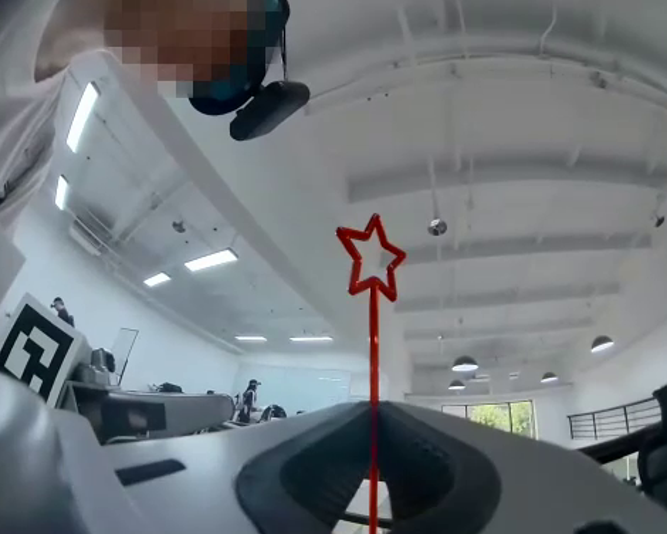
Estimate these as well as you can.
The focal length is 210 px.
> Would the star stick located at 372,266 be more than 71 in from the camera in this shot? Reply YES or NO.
YES.
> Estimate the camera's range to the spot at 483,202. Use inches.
95.4 in.
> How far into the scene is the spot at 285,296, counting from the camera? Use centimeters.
552.6 cm.
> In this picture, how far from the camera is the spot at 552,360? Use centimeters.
475.6 cm.
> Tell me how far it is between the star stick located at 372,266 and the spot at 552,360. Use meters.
7.846 m.
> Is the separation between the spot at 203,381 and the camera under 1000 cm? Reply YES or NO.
YES.
